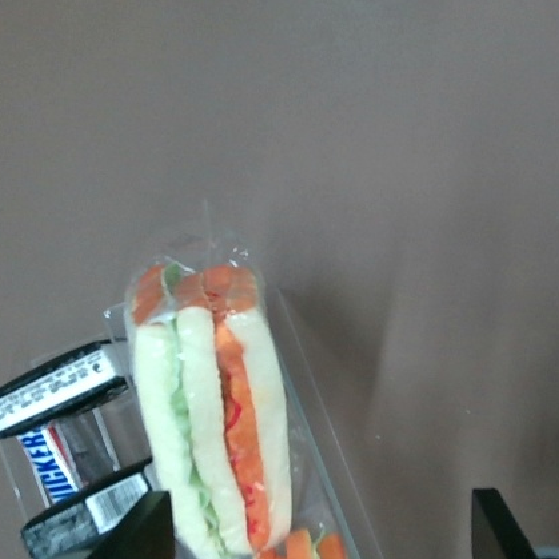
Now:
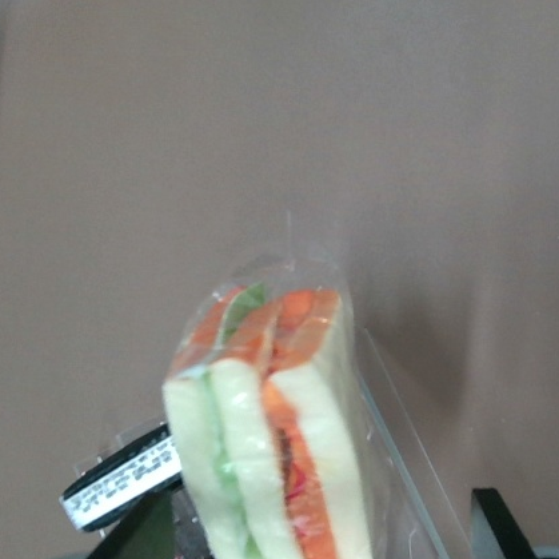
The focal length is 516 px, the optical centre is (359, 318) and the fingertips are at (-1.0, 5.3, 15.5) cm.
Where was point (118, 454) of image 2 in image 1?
[36, 369]
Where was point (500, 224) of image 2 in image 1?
[409, 217]
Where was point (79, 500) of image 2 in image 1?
out of view
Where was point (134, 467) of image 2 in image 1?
[50, 381]
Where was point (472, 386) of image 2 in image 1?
[373, 350]
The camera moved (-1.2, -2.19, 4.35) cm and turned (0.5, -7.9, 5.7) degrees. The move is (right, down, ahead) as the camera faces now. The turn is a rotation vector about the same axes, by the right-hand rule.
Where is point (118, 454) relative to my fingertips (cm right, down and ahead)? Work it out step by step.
Same point in image 1: (36, 369)
Lens distortion: small
With the camera's turn undone = (36, 369) rotated by (-0.5, 7.9, -5.7) degrees = (134, 396)
Disparity in y = 396 - 454 = -58 px
Pixels from centre = 396 - 318 = 78 px
Depth = (focal length · move down - pixels from centre · move ahead) / disparity = (516 · (-2.19) - 78 · 4.35) / (-58) = (-1130.04 - 339.3) / (-58) = -1469.34 / (-58) = 25.3 cm
Right of the camera = (x - centre x) · depth / focal length = (118 - 359) · 25.3 / 516 = -11.8 cm
Down from the camera = (y - centre y) · depth / focal length = (454 - 318) · 25.3 / 516 = 6.7 cm
From the fingertips = (right, down, depth) - fingertips = (-11.8, 6.7, 25.3) - (-1.0, 5.3, 15.5) = (-10.8, 1.4, 9.8) cm
Is that point where the fingertips would close? no
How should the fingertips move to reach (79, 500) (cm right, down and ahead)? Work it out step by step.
Same point in image 1: out of view, so can't triangulate
Estimated depth ≈ 25.0 cm
Right of the camera ≈ -13.7 cm
Down from the camera ≈ 9.0 cm
From the fingertips = (right, down, depth) - fingertips = (-13.7, 9.0, 25.0) - (-1.0, 5.3, 15.5) = (-12.7, 3.7, 9.5) cm
Is that point where the fingertips would close? no
